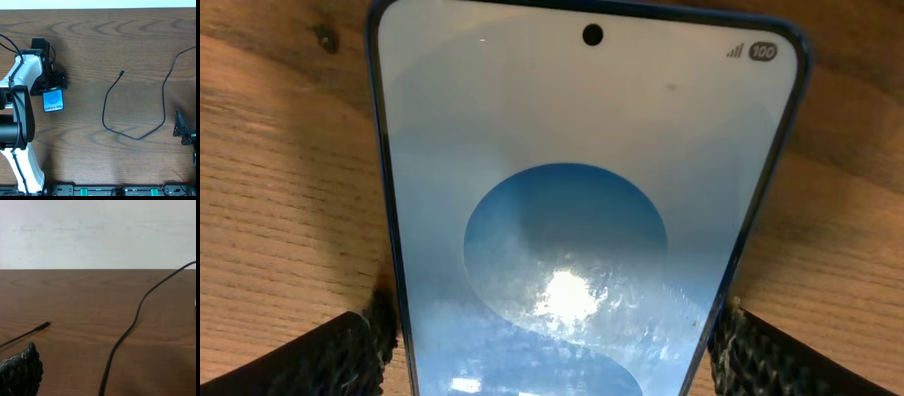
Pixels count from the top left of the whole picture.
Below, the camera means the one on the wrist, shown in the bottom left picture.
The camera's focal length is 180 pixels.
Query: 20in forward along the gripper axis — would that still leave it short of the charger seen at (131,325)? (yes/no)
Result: no
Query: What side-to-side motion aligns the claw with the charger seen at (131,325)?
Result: right by 0.5in
